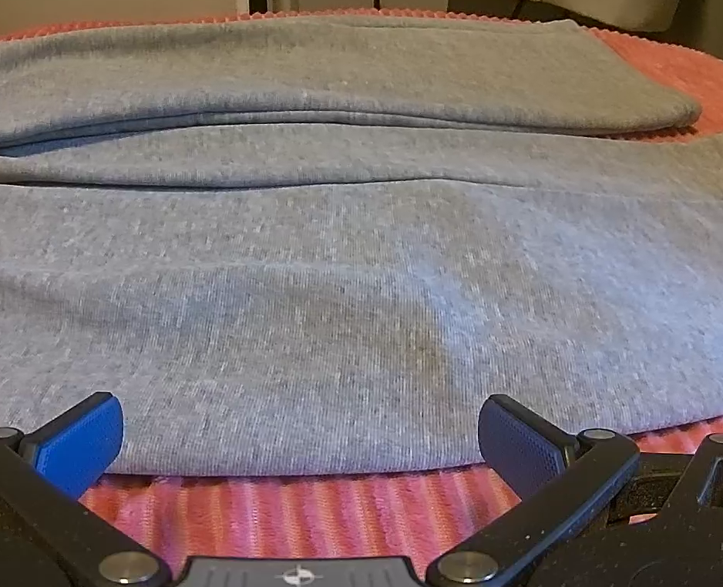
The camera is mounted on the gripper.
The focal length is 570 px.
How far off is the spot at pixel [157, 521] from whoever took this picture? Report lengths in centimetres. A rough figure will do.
18 centimetres from the camera.
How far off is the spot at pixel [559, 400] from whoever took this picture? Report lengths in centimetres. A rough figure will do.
22 centimetres from the camera.
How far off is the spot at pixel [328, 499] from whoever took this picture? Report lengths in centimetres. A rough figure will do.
19 centimetres from the camera.
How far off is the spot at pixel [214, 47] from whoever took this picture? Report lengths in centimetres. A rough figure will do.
47 centimetres from the camera.
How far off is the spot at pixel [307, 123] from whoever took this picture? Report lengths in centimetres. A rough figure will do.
38 centimetres from the camera.
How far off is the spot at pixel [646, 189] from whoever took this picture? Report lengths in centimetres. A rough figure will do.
36 centimetres from the camera.
